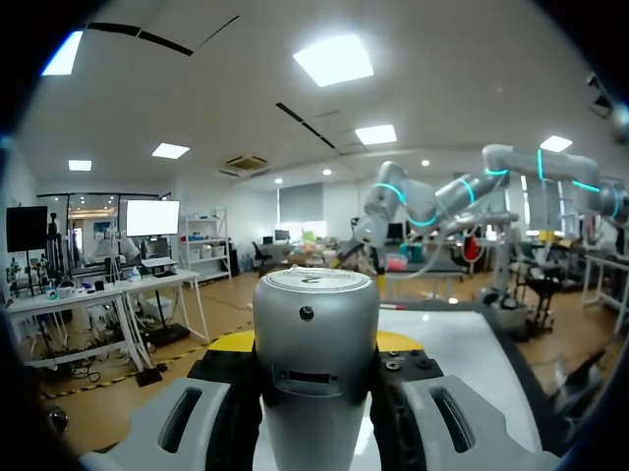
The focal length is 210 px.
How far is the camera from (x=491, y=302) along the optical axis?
1694mm

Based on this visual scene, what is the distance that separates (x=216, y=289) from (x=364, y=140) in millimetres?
3863

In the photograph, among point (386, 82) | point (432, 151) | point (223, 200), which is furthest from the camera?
point (223, 200)

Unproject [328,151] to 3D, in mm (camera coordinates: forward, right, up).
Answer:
(3825, 185, 1800)

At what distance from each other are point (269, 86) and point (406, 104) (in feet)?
5.482

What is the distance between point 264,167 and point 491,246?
18.047 feet

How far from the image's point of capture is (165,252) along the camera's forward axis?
1767 mm

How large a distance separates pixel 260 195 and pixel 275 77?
4.374 metres

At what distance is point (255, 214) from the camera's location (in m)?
5.596

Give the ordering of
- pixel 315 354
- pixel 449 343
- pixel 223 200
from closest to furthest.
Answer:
1. pixel 315 354
2. pixel 449 343
3. pixel 223 200

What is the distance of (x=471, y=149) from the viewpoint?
2.946 metres

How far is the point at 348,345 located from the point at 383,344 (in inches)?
1.03

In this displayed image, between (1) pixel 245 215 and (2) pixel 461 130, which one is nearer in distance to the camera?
(2) pixel 461 130

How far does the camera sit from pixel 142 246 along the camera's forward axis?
1.524 meters

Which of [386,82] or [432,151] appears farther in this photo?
[432,151]

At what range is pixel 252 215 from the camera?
5.519 meters

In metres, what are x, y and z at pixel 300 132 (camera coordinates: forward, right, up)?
(2.933, -0.299, 1.725)

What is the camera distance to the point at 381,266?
1.825ft

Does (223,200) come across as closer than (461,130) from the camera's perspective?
No

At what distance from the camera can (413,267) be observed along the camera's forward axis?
5.372 feet

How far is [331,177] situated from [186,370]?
4925mm

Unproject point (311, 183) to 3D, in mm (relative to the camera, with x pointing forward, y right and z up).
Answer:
(5397, -221, 1598)

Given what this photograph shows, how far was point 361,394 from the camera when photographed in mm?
71
